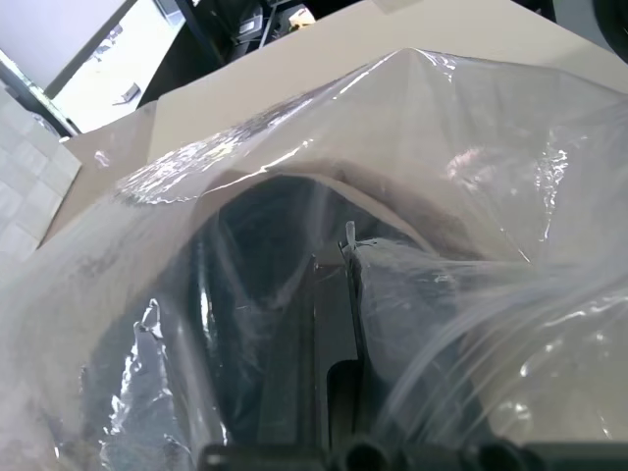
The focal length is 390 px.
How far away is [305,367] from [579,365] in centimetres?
9.5

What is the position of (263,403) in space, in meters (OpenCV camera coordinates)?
(-0.008, 0.028, 0.063)

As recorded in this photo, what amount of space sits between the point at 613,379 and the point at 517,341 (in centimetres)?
3.1

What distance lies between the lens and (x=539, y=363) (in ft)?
0.368

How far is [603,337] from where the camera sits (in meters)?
0.117

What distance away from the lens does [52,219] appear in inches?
13.27

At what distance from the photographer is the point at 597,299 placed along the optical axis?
0.400 feet

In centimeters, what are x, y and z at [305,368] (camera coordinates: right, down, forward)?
(-0.1, 2.3, 6.7)

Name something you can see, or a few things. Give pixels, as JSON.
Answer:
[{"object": "bag", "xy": [294, 168]}]

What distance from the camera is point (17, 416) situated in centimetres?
16.3

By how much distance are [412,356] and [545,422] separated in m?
0.056

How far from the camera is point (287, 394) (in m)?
0.064

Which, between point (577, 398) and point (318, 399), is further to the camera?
point (577, 398)

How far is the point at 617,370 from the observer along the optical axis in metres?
0.112

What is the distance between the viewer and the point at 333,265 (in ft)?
0.291

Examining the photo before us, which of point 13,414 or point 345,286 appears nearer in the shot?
point 345,286

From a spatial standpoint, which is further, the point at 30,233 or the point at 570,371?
the point at 30,233
